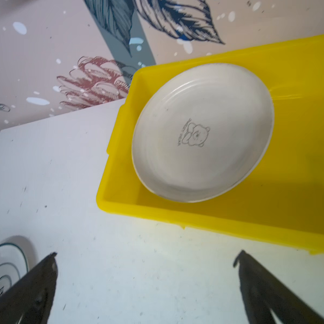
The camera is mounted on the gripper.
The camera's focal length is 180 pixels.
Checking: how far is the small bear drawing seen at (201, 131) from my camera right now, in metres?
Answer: Approx. 0.264 m.
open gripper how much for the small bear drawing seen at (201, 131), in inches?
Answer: Approx. 1.2 in.
